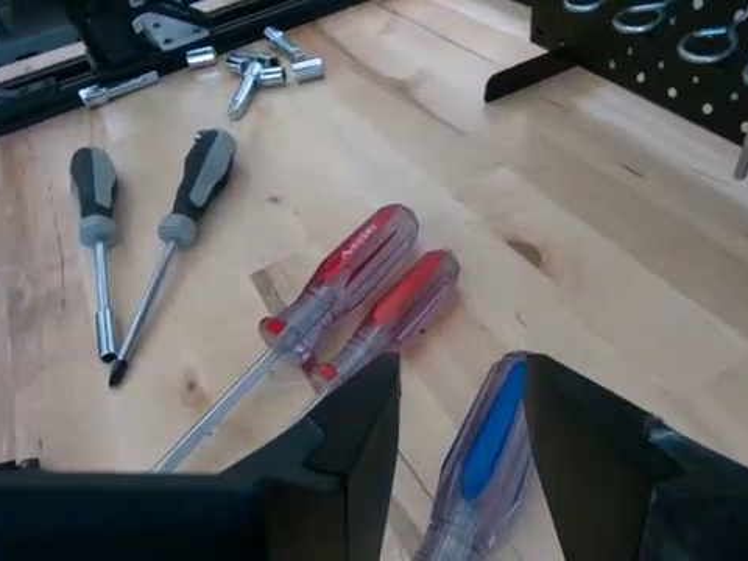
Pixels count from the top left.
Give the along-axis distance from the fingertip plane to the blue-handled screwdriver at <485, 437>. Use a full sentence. Along the gripper's pointing direction, the blue-handled screwdriver at <485, 437> lies ahead of the fingertips by 2.3 inches.
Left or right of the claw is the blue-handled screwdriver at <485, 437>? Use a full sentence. From the hand's current position, the blue-handled screwdriver at <485, 437> is to the right.
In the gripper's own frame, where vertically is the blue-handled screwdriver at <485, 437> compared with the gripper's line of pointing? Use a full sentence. In the gripper's frame, the blue-handled screwdriver at <485, 437> sits relative to its pointing line, up or down, at 2.5 inches down.
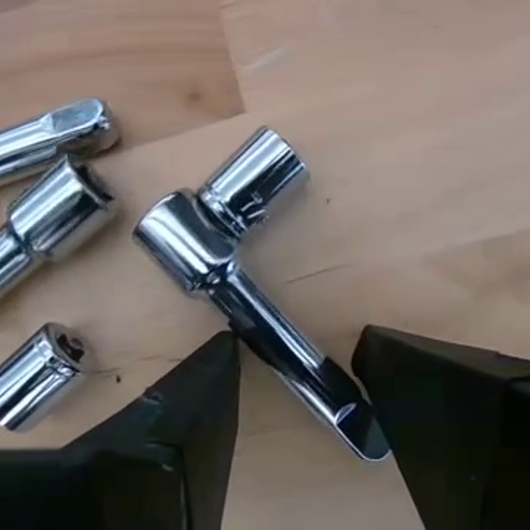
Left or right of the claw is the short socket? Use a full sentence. From the hand's current position, the short socket is to the left.
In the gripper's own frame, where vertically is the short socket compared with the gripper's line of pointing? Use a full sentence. In the gripper's frame, the short socket sits relative to its pointing line, up or down, at 0.1 inches down.
